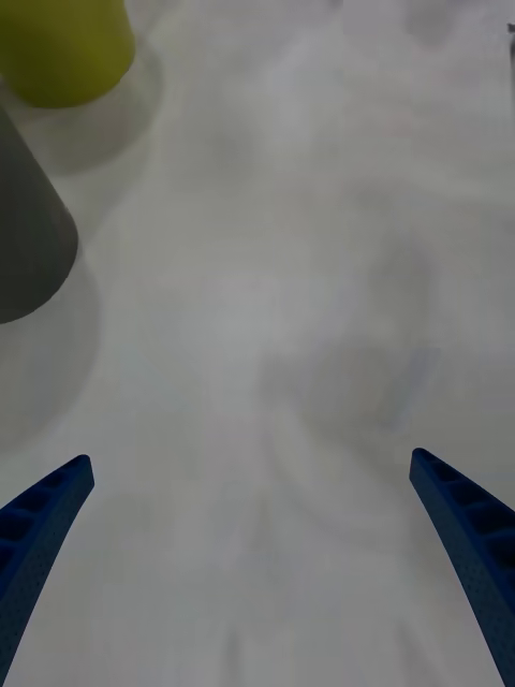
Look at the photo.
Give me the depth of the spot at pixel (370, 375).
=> approximately 355 millimeters
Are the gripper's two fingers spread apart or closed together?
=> The two fingers are spread apart.
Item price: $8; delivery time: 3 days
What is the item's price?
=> 8 dollars
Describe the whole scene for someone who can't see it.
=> Two blue gripper fingers reach in from the lower left and lower right over a mostly empty, pale surface with faint smudges and shadows. At the upper left, a yellow-green rounded object and a dark gray one are partly in view.
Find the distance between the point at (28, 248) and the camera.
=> approximately 347 millimeters
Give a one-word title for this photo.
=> Gripper
